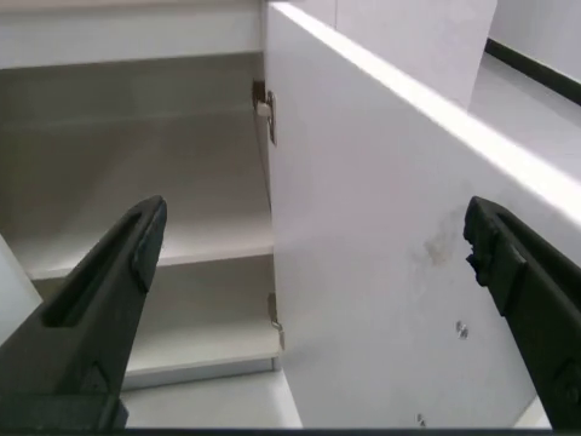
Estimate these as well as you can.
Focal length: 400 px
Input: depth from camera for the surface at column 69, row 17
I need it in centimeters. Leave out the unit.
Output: 35.7
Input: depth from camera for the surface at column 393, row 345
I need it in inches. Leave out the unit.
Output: 10.0
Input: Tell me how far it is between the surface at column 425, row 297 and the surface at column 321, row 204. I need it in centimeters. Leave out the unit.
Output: 15.2
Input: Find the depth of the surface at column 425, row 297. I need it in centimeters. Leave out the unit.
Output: 19.7
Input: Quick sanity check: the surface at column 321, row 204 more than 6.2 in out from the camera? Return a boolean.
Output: True
